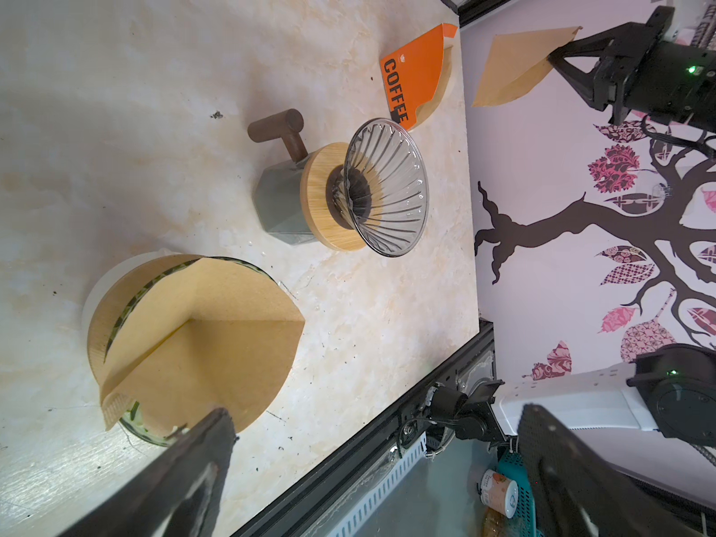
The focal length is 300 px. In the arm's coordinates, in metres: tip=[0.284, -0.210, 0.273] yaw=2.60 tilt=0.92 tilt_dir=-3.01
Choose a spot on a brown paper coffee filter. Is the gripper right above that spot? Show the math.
Brown paper coffee filter: pixel (517, 70)
Going straight down, the gripper lands at: (203, 346)
Offset right in the picture: about 0.309 m
Offset up in the picture: about 0.277 m
Picture right, in the arm's axes = (cos(yaw), sin(yaw)) = (cos(2.60), sin(2.60)) = (-0.857, 0.516)
Picture up, in the arm's axes = (-sin(yaw), cos(yaw)) = (-0.516, -0.857)
Move = offset right * picture right + offset up * picture up = 0.309 * (-0.857, 0.516) + 0.277 * (-0.516, -0.857) = (-0.408, -0.078) m
Goal = tip + move = (0.284, -0.210) + (-0.408, -0.078) = (-0.124, -0.288) m
Length of the move = sqrt((-0.408)^2 + (-0.078)^2) = 0.415 m
Lined up (within 0.02 m)? 0.415 >= 0.02, so no
